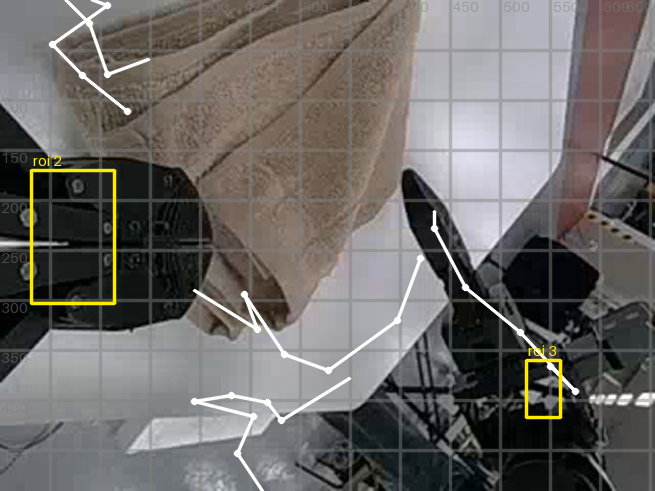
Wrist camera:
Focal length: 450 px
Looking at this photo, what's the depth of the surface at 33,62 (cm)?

18.8 cm

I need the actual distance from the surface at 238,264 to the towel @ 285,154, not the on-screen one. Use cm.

8.0 cm

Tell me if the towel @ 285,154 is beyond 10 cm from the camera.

Yes

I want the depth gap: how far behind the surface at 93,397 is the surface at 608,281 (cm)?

462.8 cm

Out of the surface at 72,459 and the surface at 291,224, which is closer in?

The surface at 291,224

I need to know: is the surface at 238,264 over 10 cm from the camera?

Yes

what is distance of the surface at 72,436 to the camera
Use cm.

131.4 cm

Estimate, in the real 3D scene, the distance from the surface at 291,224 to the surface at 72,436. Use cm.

134.4 cm

